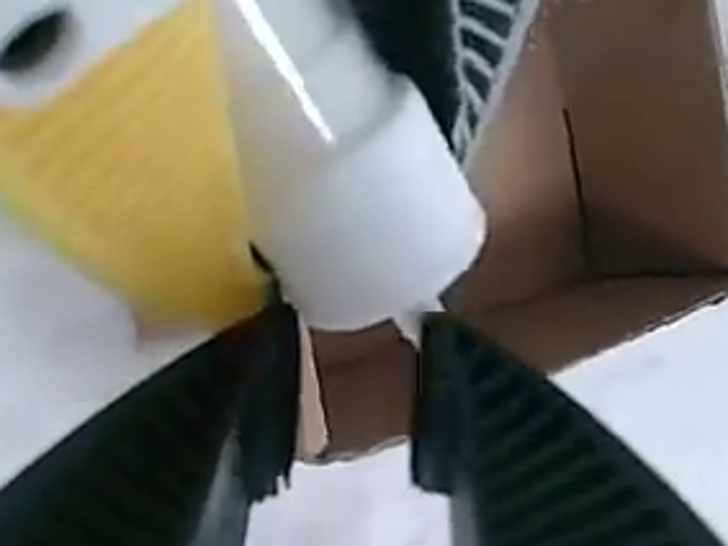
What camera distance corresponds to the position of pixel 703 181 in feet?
1.019

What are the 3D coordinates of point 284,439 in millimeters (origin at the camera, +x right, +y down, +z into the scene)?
(-8, 18, 125)

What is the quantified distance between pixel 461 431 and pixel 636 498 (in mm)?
19

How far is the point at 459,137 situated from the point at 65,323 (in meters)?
0.125

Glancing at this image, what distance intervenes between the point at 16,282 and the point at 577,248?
0.527 ft

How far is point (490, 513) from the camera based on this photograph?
0.345 ft

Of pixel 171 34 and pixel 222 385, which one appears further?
pixel 222 385

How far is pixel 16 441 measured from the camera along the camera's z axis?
0.224 meters

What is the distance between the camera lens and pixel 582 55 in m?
0.319

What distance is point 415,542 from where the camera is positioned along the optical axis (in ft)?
0.922

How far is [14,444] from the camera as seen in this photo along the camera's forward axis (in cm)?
22.4

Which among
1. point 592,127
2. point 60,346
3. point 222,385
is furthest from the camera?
point 592,127

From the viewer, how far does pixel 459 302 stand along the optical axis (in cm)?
29.5

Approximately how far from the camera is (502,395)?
119 millimetres

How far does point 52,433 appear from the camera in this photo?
22.8 cm

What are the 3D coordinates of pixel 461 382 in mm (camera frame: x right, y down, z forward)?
(10, 11, 121)

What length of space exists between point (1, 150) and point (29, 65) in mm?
11

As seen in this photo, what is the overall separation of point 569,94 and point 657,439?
4.00 inches

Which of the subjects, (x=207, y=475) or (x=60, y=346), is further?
(x=60, y=346)

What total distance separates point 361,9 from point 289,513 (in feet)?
0.532

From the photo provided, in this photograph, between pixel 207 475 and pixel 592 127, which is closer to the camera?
pixel 207 475

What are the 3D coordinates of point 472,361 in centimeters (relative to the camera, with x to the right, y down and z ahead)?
(1.1, 0.9, 12.1)

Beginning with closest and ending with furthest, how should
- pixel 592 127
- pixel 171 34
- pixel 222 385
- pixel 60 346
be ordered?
1. pixel 171 34
2. pixel 222 385
3. pixel 60 346
4. pixel 592 127
